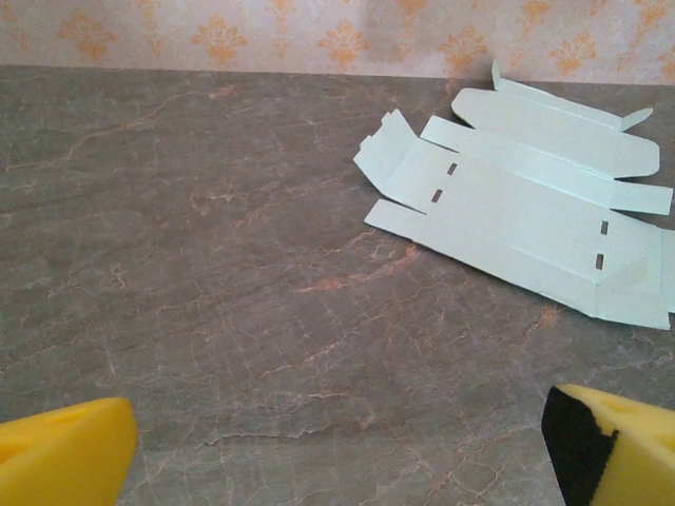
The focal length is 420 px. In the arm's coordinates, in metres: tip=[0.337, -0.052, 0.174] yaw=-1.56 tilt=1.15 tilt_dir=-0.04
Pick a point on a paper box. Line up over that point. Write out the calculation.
Paper box: at (517, 206)
Where the gripper would land: below the image
Gap right in the image ≈ 0.182 m
Gap up in the image ≈ 0.244 m
Image right, in the arm's axes = (cos(yaw), sin(yaw)) = (cos(-1.56), sin(-1.56)) = (0.011, -1.000)
Image up, in the arm's axes = (-sin(yaw), cos(yaw)) = (1.000, 0.011)
Move = gap right × image right + gap up × image up = 0.182 × (0.011, -1.000) + 0.244 × (1.000, 0.011) = (0.246, -0.179) m
Target = tip + move = (0.337, -0.052) + (0.246, -0.179) = (0.583, -0.231) m
Length of the move = √(0.246² + (-0.179)²) = 0.304 m
Lined up to begin with (within 0.02 m)? 0.304 ≥ 0.02, so no
